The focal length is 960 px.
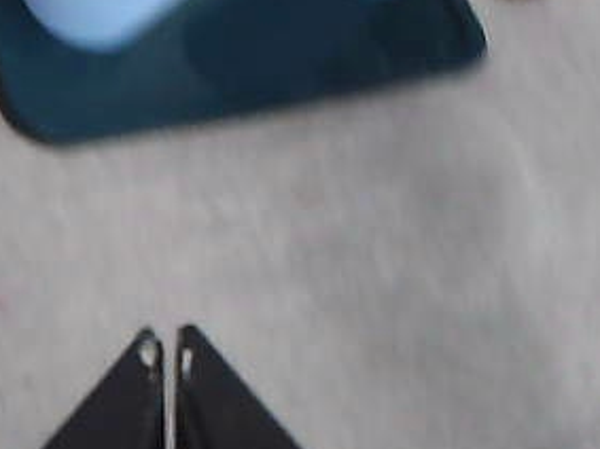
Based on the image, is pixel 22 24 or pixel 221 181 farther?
pixel 221 181

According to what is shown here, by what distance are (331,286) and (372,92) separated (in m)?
0.103

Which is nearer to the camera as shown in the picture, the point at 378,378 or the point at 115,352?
the point at 115,352

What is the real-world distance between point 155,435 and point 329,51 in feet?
1.187

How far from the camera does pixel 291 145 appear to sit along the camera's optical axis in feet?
1.372

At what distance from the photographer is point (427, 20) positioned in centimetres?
49.4

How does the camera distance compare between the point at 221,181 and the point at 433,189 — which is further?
the point at 433,189

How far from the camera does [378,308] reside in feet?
1.342

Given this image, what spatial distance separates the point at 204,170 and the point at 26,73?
3.23 inches

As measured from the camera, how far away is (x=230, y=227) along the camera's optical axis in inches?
15.11

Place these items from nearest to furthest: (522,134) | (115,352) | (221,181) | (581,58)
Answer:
(115,352) < (221,181) < (522,134) < (581,58)

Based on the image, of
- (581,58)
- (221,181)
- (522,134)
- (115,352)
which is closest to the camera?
(115,352)

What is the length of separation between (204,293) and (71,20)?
11.7 cm

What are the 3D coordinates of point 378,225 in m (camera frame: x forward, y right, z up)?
(0.427, 0.034, 0.000)

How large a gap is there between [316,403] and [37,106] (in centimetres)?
15.4

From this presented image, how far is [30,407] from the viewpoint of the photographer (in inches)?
12.38

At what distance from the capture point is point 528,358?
44.3 cm

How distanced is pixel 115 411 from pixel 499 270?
0.372 meters

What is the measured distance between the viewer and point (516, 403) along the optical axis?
0.429 m

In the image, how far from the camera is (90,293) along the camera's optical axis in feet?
1.119

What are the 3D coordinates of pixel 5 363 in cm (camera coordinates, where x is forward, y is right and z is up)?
(31.5, -9.7, -4.6)

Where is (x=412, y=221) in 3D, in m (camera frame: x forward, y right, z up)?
(0.439, 0.049, 0.002)

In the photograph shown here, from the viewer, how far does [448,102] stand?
483mm
